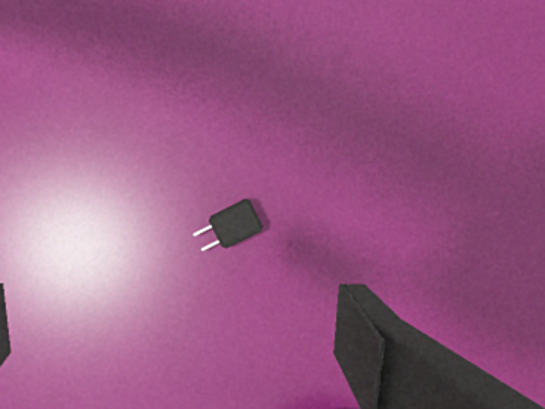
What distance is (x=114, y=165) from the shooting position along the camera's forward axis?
41.0 cm

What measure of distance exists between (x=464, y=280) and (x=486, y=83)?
146mm

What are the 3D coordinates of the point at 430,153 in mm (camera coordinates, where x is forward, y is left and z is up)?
(424, -115, 36)

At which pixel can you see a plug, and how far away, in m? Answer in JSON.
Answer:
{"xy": [234, 224], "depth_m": 0.395}

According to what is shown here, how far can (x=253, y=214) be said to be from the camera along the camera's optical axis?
396 millimetres

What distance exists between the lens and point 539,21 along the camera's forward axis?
432 millimetres

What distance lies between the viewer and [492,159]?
0.427 m

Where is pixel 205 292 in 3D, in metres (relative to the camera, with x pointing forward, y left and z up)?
(0.411, 0.053, -0.069)

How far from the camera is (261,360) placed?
1.352ft

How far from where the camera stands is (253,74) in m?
0.419

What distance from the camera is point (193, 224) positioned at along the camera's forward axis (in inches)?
16.24

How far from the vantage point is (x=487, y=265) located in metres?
0.424
